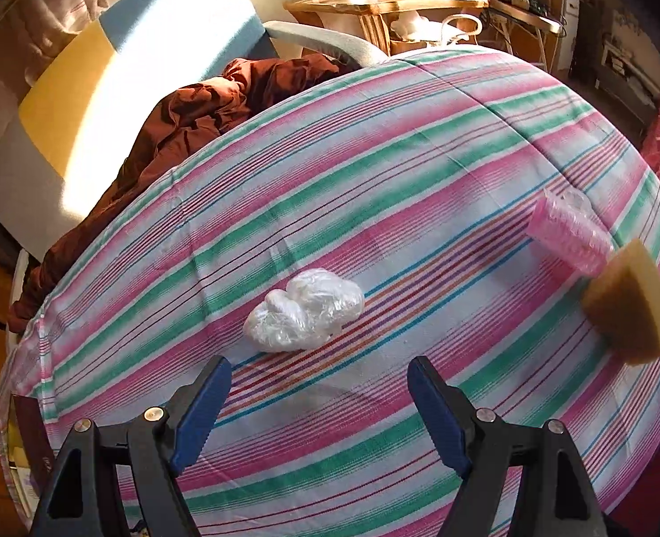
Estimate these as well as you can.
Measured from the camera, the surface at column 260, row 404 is 15.3 cm away.
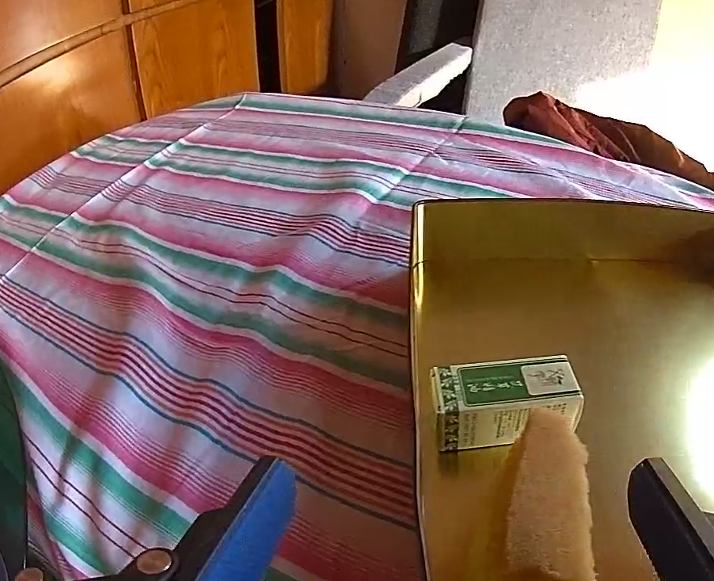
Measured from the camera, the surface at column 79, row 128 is 70.1 cm away.
